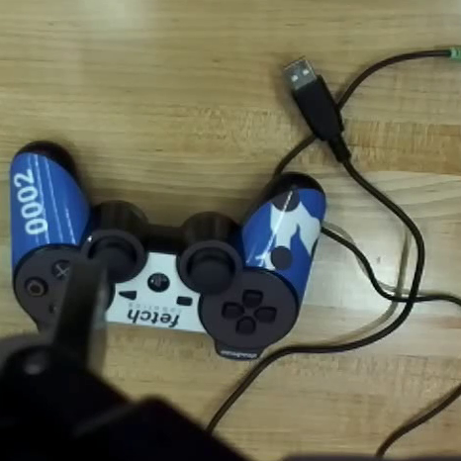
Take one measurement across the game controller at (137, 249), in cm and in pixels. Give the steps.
Physical span ≈ 14.0 cm
Edge pixels: (11, 234), (309, 271)
Span in the image = √((309 - 11)² + (271 - 234)²) = 300 px
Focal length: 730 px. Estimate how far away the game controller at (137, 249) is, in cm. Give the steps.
Distance from the camera = focal length · physical span / span in the image = 730 · 14.0 / 300 = 34.1 cm
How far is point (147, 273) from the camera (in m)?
0.342
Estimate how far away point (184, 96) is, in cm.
35.8
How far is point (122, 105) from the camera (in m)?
0.360
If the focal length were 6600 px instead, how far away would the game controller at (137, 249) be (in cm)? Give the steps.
Distance from the camera = focal length · physical span / span in the image = 6600 · 14.0 / 300 = 308.0 cm
